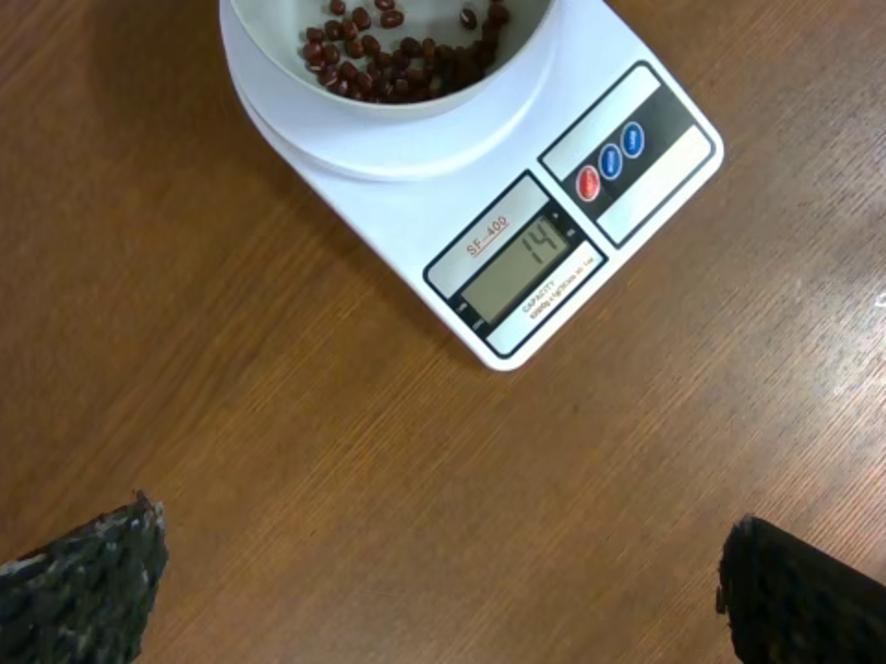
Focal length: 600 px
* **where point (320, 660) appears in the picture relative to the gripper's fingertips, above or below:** below
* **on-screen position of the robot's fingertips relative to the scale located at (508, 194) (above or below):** below
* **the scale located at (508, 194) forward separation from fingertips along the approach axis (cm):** 19.9
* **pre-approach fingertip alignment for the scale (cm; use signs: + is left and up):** -2.6, 1.0
